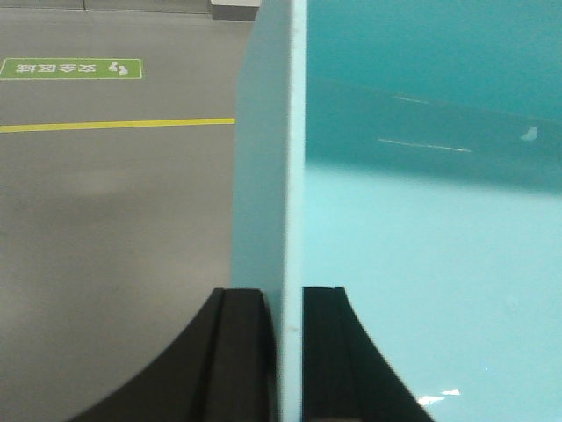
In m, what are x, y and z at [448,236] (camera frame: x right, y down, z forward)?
(0.088, 0.022, 0.216)

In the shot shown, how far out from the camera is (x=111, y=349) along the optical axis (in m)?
1.243

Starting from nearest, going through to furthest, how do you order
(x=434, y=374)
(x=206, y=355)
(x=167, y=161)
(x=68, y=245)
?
(x=206, y=355), (x=434, y=374), (x=68, y=245), (x=167, y=161)

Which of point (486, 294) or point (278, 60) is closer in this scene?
point (278, 60)

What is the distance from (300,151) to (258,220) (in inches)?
1.16

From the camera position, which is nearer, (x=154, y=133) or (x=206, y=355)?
(x=206, y=355)

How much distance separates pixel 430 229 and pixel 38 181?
1866mm

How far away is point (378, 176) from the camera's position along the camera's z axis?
0.213 meters

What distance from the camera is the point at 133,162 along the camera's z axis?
1.912 meters

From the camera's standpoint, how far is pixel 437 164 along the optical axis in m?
0.226

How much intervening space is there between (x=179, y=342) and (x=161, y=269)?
137.1 cm

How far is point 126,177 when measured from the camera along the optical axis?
1812mm

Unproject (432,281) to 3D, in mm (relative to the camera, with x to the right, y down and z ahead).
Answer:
(76, 42, 204)

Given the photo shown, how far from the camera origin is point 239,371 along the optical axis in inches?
3.36

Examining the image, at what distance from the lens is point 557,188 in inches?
9.71

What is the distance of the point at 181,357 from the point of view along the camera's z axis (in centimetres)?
8.1

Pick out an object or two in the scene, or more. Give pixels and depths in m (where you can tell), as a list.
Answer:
- grey floor (106, 247): 1.290 m
- green sign (71, 67)
- blue bin (421, 265): 0.205 m

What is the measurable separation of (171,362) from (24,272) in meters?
1.028
